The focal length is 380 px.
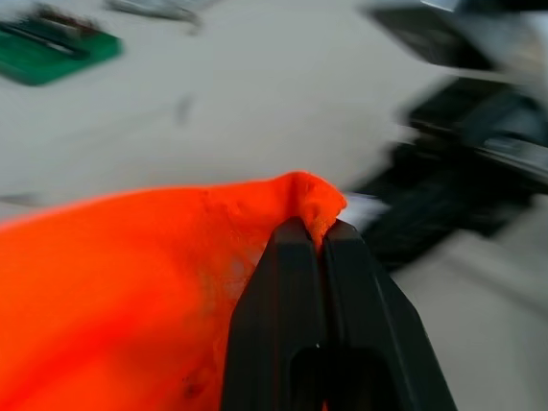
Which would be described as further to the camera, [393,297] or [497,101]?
[497,101]

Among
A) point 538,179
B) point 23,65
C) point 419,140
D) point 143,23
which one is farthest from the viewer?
point 143,23

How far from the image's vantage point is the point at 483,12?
0.113 m

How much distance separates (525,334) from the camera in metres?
0.166

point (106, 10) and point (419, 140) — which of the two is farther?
point (106, 10)

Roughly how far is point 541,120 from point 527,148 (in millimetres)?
13

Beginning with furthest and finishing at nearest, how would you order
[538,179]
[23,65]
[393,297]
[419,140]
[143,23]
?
[143,23], [23,65], [419,140], [538,179], [393,297]

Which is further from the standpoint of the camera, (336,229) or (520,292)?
(520,292)

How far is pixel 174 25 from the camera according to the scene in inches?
18.41

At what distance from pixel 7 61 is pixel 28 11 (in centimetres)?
10.6

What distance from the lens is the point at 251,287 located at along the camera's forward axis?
0.223 ft

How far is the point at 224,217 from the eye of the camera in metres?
0.118

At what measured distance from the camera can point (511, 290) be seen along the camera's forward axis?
0.181m

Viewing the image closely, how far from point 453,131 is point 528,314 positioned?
10.1cm

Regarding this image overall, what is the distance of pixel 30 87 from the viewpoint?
33.5 centimetres

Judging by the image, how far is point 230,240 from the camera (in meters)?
0.119

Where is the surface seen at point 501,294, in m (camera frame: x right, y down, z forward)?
(0.108, 0.042, 0.179)

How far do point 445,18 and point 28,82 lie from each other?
0.359 metres

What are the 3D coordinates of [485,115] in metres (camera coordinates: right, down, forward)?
(0.072, -0.031, 0.129)

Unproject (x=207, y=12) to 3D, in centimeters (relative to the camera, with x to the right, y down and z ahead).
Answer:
(-9.0, -25.9, 50.4)

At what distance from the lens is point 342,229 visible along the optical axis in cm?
8.2

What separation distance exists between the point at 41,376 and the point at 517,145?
0.186 metres
